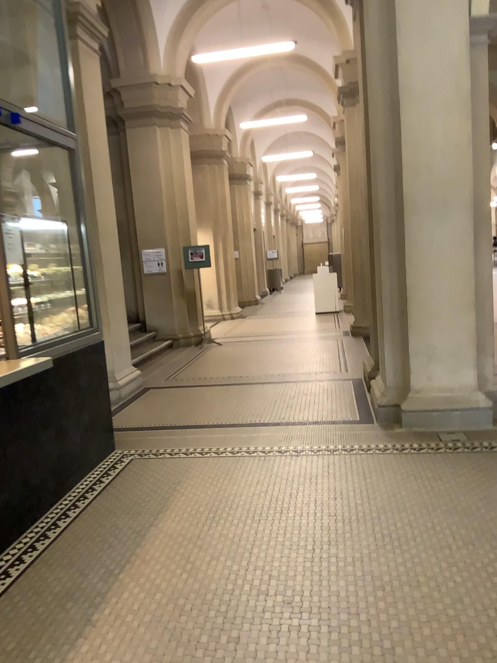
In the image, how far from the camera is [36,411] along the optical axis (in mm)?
3379

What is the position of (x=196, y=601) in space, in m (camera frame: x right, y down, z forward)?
(-0.23, 1.19, 2.42)

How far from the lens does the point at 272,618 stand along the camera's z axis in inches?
88.6

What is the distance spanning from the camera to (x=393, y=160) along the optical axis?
444cm

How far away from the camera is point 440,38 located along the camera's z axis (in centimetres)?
421

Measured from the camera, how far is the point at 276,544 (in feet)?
9.32

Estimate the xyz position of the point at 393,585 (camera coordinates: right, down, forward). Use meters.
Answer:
(0.63, 1.12, 2.42)

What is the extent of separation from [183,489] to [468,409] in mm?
2432

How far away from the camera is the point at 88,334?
4266 millimetres

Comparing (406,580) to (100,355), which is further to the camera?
(100,355)

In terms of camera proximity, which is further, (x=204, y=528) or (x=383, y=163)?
(x=383, y=163)

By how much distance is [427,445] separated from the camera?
4109 mm

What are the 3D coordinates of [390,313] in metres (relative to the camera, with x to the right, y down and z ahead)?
(1.18, -0.13, 4.59)

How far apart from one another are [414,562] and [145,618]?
125cm

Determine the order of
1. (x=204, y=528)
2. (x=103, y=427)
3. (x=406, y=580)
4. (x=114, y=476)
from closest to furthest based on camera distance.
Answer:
1. (x=406, y=580)
2. (x=204, y=528)
3. (x=114, y=476)
4. (x=103, y=427)

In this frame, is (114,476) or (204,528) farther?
(114,476)

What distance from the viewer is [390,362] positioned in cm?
465

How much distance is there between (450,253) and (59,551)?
11.5ft

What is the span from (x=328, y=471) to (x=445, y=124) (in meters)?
2.79

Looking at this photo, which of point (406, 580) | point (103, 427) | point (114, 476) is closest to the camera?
point (406, 580)

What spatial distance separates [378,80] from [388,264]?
1.51 m

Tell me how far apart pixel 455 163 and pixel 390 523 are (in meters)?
2.83

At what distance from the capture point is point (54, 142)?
3893mm
